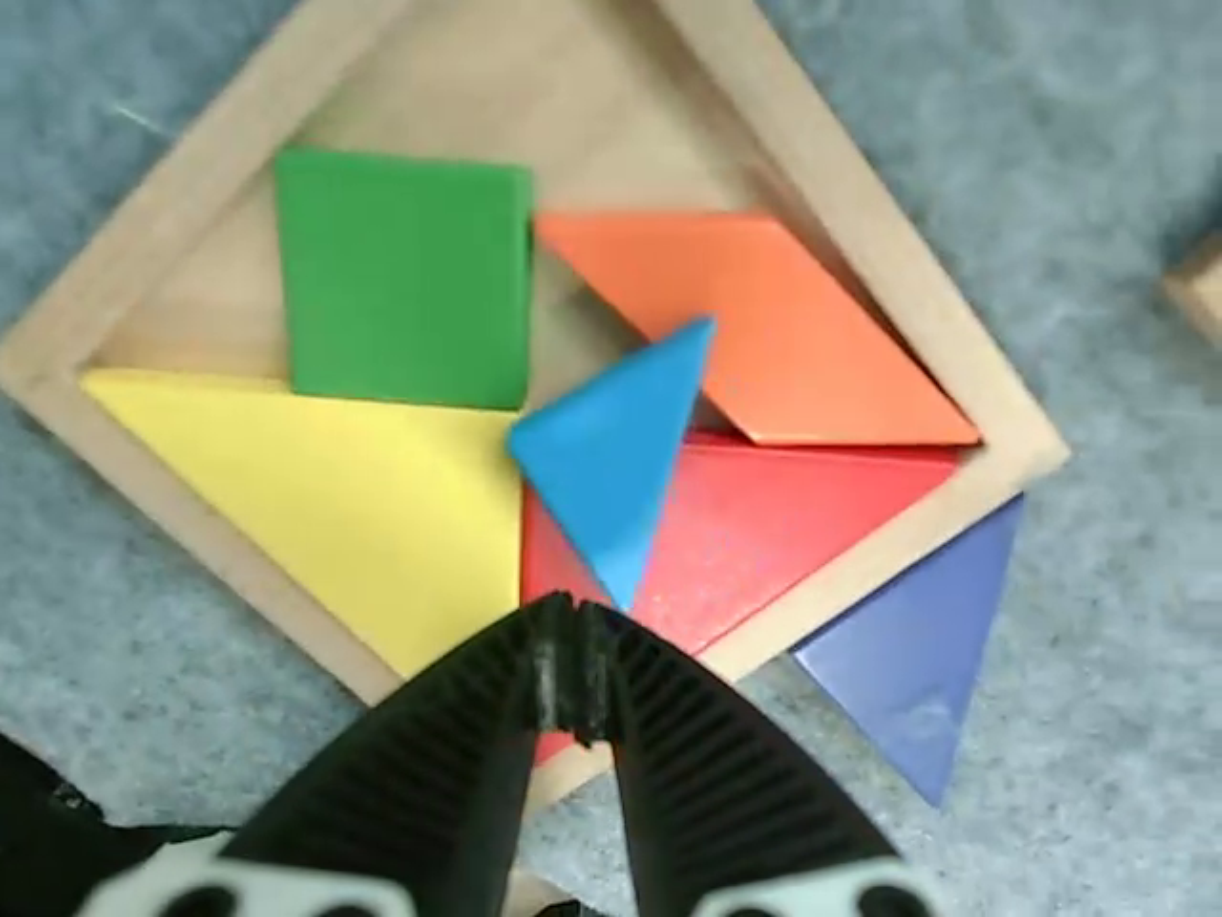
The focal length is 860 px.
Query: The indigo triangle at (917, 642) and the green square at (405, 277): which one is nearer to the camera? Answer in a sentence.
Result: For the indigo triangle at (917, 642) versus the green square at (405, 277), closer to the camera is the green square.
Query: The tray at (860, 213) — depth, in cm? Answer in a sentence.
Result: Measured from the camera, the tray at (860, 213) is 12.2 centimeters away.
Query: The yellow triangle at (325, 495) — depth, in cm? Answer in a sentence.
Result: The yellow triangle at (325, 495) sits 13.7 centimeters from the camera.
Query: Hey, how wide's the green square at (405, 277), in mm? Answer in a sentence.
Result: The width of the green square at (405, 277) is 36 millimeters.
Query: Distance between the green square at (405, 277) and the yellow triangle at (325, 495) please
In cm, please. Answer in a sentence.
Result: Going straight from the green square at (405, 277) to the yellow triangle at (325, 495) covers 3.8 centimeters.
